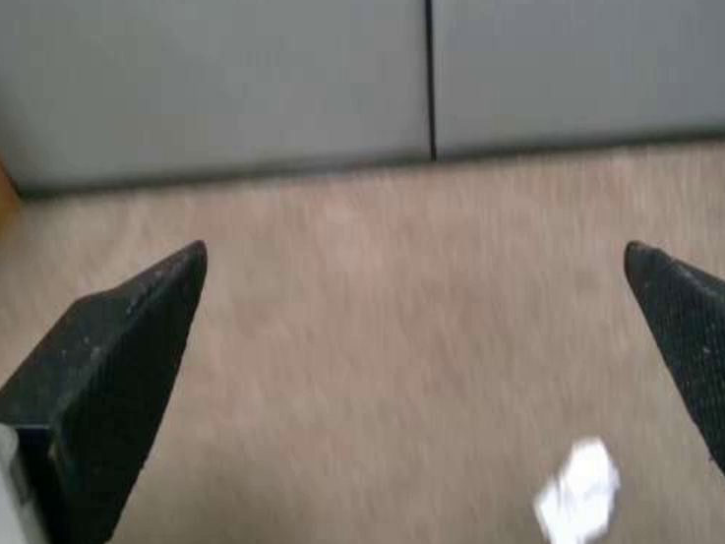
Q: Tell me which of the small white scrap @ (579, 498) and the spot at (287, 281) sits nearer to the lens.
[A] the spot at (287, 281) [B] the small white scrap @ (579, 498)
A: [B] the small white scrap @ (579, 498)
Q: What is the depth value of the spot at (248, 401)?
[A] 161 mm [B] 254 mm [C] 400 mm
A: [C] 400 mm
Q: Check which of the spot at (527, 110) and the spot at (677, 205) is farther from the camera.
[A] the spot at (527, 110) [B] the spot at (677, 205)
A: [A] the spot at (527, 110)
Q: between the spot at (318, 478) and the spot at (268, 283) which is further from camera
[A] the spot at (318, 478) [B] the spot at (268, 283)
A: [B] the spot at (268, 283)
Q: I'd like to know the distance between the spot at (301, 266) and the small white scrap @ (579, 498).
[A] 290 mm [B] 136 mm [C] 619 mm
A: [A] 290 mm
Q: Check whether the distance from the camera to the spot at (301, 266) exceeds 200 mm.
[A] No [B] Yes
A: [B] Yes
